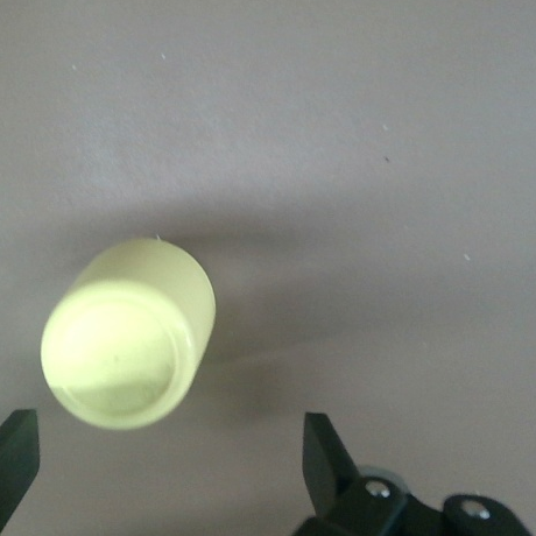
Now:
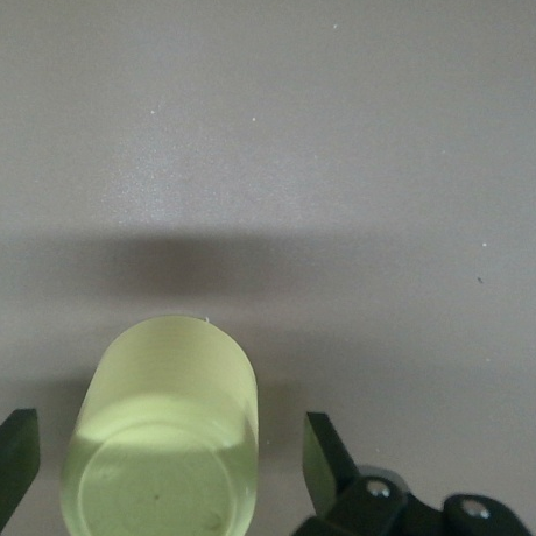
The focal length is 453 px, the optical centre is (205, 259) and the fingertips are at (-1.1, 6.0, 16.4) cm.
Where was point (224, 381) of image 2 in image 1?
[173, 275]
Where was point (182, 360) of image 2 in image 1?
[136, 263]
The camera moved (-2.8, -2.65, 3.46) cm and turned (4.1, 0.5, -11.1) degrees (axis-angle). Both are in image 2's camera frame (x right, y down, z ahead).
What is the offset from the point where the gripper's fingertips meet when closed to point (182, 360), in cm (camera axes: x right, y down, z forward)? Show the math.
In image 1: (136, 263)
Lens distortion: small
With the camera's turn undone = (136, 263) rotated by (-4.1, -0.5, 11.1) degrees = (129, 282)
Disparity in y = 282 - 360 = -78 px
Pixels from centre = 282 - 259 = 23 px
Depth = (focal length × move down - pixels from centre × move ahead) / disparity = (453 × (-2.65) - 23 × 3.46) / (-78) = (-1200.45 - 79.58) / (-78) = -1280.03 / (-78) = 16.4 cm
Right of the camera = (x - centre x) × depth / focal length = (182 - 205) × 16.4 / 453 = -0.8 cm
Down from the camera = (y - centre y) × depth / focal length = (360 - 259) × 16.4 / 453 = 3.7 cm
From the fingertips = (right, down, depth) - fingertips = (-0.8, 3.7, 16.4) - (-1.1, 6.0, 16.4) = (0.3, -2.3, 0.0) cm
Between the fingers? no
